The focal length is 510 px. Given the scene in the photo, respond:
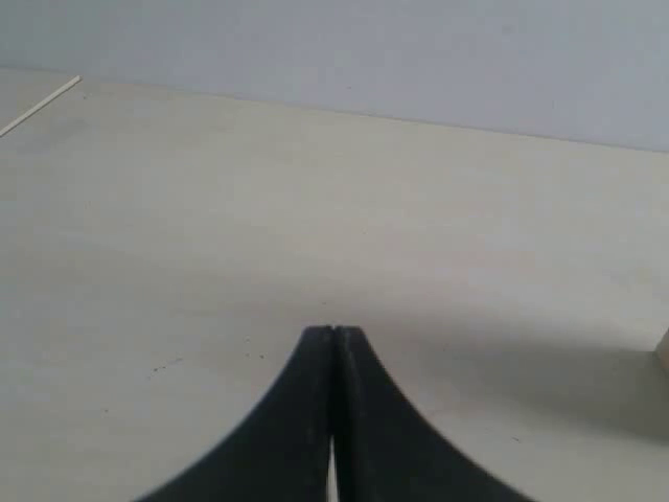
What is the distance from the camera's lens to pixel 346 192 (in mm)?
516

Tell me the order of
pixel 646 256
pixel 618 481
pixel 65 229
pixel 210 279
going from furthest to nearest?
pixel 646 256, pixel 65 229, pixel 210 279, pixel 618 481

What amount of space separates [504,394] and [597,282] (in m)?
0.166

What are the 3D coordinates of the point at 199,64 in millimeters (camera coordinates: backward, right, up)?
(-667, -172, 211)

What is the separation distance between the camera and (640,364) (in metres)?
0.367

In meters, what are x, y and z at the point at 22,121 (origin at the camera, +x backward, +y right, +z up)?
(-0.574, -0.342, 0.117)

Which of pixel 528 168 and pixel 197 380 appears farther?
pixel 528 168

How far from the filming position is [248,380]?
0.326 meters

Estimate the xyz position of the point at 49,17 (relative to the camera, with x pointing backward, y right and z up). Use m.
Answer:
(-0.646, -0.352, 0.262)

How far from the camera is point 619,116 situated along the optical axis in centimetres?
66.6

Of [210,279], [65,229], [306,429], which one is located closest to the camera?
[306,429]

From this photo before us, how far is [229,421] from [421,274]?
0.642ft

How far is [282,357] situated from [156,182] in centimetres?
24.6

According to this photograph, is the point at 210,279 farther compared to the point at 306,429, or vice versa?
the point at 210,279

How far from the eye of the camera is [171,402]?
30.9 cm

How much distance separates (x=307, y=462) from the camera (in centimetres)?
6.6

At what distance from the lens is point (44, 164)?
0.506m

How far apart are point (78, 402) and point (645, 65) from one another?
0.685 m

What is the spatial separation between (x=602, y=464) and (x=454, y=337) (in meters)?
0.114

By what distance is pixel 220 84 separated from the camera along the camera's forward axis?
0.680 metres

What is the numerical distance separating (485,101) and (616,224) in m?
0.234

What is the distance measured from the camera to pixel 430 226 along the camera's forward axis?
483 mm
